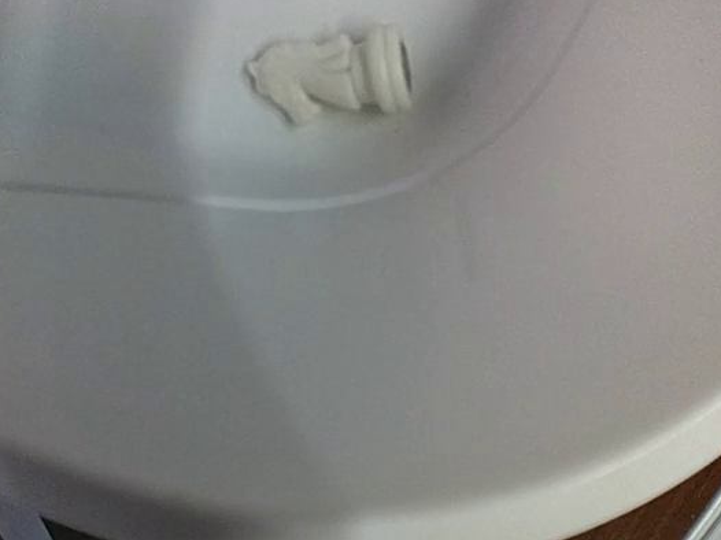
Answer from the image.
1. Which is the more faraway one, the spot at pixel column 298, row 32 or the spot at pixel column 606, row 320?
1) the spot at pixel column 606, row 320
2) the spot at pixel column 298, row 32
2
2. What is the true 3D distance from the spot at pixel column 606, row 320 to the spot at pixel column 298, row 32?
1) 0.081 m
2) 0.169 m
1
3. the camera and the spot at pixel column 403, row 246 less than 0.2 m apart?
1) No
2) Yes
2
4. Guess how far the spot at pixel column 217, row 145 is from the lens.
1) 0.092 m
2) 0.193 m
1
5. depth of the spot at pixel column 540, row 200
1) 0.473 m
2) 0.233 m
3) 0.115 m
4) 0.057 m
4
